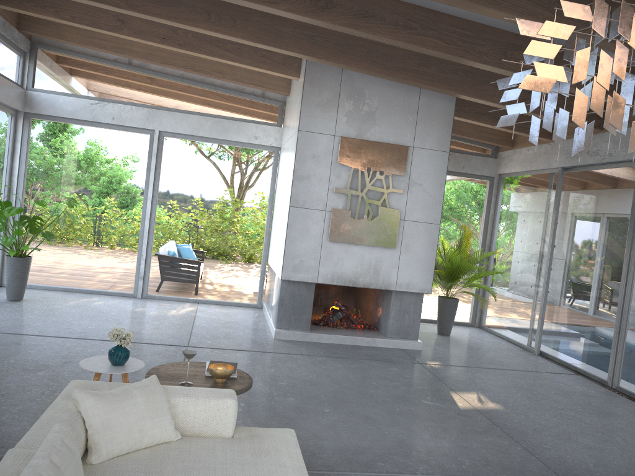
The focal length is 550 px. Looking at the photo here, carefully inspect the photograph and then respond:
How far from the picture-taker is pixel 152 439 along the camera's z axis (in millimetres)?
2882

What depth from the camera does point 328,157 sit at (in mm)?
7044

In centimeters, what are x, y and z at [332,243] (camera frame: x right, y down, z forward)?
(20, 7, 712)

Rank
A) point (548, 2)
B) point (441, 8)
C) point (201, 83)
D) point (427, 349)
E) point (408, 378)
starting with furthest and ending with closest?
1. point (201, 83)
2. point (427, 349)
3. point (408, 378)
4. point (441, 8)
5. point (548, 2)

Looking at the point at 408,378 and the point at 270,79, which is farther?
the point at 270,79

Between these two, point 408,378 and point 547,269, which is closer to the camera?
point 408,378

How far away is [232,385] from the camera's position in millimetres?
3672

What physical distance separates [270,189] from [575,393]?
17.5ft

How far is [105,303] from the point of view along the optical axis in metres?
8.04

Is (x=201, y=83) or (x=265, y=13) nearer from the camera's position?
(x=265, y=13)

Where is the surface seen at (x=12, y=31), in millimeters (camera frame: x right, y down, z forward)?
(-4214, -2845, 7587)

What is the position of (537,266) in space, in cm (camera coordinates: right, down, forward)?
(330, 43, 823)

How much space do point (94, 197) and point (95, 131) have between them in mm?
1032

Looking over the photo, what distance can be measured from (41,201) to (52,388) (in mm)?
4474

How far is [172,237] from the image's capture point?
8.86 m

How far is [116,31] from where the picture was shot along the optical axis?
6.96 m

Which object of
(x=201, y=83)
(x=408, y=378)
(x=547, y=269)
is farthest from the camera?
(x=201, y=83)

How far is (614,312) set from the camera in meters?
6.69

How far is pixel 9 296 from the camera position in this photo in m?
7.43

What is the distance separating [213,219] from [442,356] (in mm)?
4203

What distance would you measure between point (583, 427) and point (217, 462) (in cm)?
371

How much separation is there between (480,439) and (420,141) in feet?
13.3

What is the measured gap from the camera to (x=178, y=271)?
891cm
